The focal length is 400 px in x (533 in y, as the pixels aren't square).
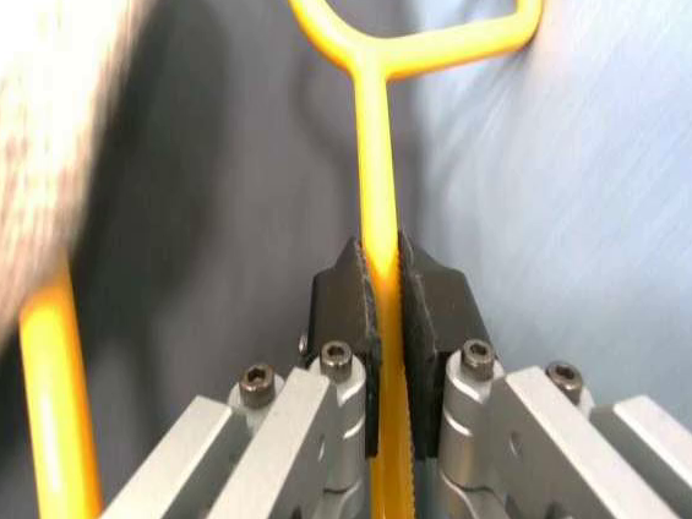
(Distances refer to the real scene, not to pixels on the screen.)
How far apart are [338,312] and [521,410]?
0.149 ft

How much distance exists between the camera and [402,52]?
0.148m

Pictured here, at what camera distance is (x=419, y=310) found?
10.1 cm

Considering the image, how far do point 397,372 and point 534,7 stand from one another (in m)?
0.141

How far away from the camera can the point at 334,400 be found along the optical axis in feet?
0.258

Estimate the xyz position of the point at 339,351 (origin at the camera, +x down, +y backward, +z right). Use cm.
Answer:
(1.5, -8.8, -0.1)

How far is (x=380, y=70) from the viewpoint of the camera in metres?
0.142

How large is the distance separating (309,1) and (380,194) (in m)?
0.061

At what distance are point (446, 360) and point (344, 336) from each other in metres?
0.024

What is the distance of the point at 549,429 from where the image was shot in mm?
64

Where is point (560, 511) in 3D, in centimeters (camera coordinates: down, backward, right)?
(3.0, -6.3, 3.5)

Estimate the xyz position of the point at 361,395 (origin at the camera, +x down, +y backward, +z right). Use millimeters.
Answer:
(22, -85, 3)

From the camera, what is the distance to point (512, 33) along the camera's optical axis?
17.3 cm

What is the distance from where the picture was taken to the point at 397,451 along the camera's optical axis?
4.65 inches

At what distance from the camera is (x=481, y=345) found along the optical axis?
0.089 metres

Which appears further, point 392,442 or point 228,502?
point 392,442

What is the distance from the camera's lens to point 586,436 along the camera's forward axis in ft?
0.205

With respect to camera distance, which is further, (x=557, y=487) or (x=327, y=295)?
(x=327, y=295)

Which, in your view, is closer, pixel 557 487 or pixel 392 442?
pixel 557 487

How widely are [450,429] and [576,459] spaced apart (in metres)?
0.030

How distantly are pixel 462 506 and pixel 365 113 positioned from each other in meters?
0.095
